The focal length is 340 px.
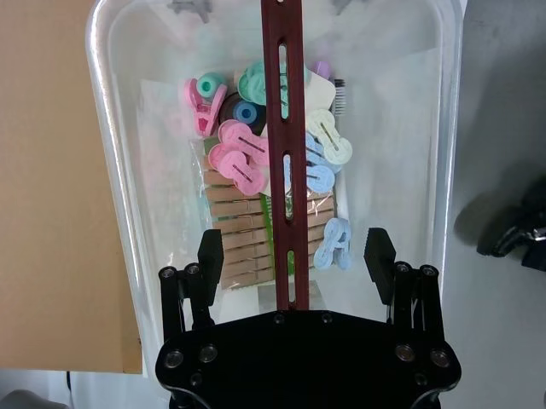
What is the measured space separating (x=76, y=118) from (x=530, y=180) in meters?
1.09

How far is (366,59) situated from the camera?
28.6cm

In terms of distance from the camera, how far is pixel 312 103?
289 millimetres

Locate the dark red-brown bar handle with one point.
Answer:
(286, 128)

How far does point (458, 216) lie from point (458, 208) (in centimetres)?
2.2

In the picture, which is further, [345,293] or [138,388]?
[138,388]

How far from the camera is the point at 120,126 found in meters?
0.19

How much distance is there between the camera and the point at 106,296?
0.41m

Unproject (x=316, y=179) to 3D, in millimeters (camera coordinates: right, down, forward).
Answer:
(39, -22, 295)

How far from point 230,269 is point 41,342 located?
11.79 inches

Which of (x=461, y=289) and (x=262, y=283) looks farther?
(x=461, y=289)

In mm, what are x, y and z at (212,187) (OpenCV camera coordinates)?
(-55, -17, 310)

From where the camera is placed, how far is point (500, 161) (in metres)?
0.91

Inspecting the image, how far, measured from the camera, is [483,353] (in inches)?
42.31

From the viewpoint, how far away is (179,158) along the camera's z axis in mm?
316

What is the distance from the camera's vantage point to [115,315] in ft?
1.37

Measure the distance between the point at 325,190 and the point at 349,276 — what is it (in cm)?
11.5

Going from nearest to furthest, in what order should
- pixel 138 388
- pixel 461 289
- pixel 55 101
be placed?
pixel 55 101 < pixel 138 388 < pixel 461 289
